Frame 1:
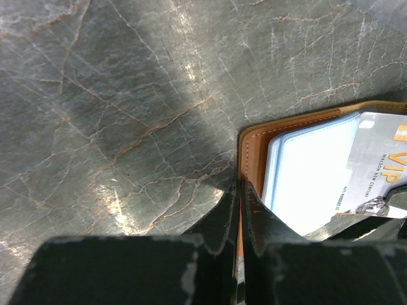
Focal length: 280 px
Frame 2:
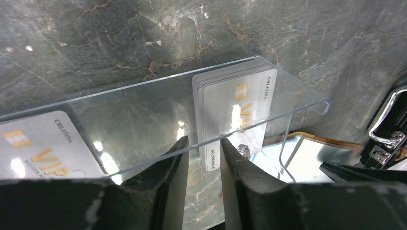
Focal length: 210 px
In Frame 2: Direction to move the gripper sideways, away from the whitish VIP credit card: right.
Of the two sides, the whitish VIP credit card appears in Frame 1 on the right.
